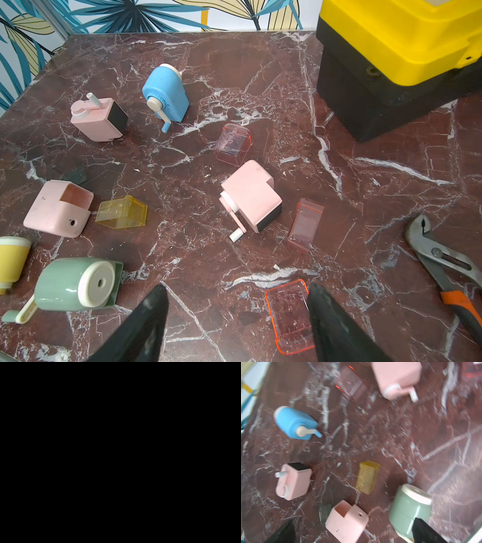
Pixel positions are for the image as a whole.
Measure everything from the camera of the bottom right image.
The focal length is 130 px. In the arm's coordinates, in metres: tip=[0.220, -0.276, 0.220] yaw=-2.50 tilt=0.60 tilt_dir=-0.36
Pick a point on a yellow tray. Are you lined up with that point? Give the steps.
Yellow tray: at (366, 477)
Spot straight below the gripper: (386, 476)
Error right in the image ≈ -0.035 m
Error up in the image ≈ 0.004 m
Image right, in the arm's axes = (cos(yaw), sin(yaw)) = (cos(-2.50), sin(-2.50)) = (-0.801, -0.598)
Image up, in the arm's axes = (-sin(yaw), cos(yaw)) = (0.598, -0.801)
Move = error right * image right + error up * image up = -0.035 * (-0.801, -0.598) + 0.004 * (0.598, -0.801) = (0.030, 0.018) m
New position = tip + move = (0.220, -0.276) + (0.030, 0.018) = (0.250, -0.258) m
Distance to move = sqrt(0.030^2 + 0.018^2) = 0.035 m
Lined up (within 0.02 m)? 0.035 >= 0.02, so no
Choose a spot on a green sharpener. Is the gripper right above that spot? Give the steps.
Green sharpener: at (409, 510)
Spot straight below the gripper: (386, 476)
Error right in the image ≈ 0.044 m
Error up in the image ≈ -0.034 m
Image right, in the arm's axes = (cos(yaw), sin(yaw)) = (cos(-2.50), sin(-2.50)) = (-0.801, -0.598)
Image up, in the arm's axes = (-sin(yaw), cos(yaw)) = (0.598, -0.801)
Move = error right * image right + error up * image up = 0.044 * (-0.801, -0.598) + (-0.034) * (0.598, -0.801) = (-0.056, 0.001) m
New position = tip + move = (0.220, -0.276) + (-0.056, 0.001) = (0.164, -0.275) m
Distance to move = sqrt((-0.056)^2 + 0.001^2) = 0.056 m
Lined up (within 0.02 m)? 0.056 >= 0.02, so no
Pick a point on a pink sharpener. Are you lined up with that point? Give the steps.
Pink sharpener: at (346, 527)
Spot straight below the gripper: (386, 476)
Error right in the image ≈ -0.078 m
Error up in the image ≈ -0.096 m
Image right, in the arm's axes = (cos(yaw), sin(yaw)) = (cos(-2.50), sin(-2.50)) = (-0.801, -0.598)
Image up, in the arm's axes = (-sin(yaw), cos(yaw)) = (0.598, -0.801)
Move = error right * image right + error up * image up = -0.078 * (-0.801, -0.598) + (-0.096) * (0.598, -0.801) = (0.005, 0.124) m
New position = tip + move = (0.220, -0.276) + (0.005, 0.124) = (0.225, -0.152) m
Distance to move = sqrt(0.005^2 + 0.124^2) = 0.124 m
Lined up (within 0.02 m)? 0.124 >= 0.02, so no
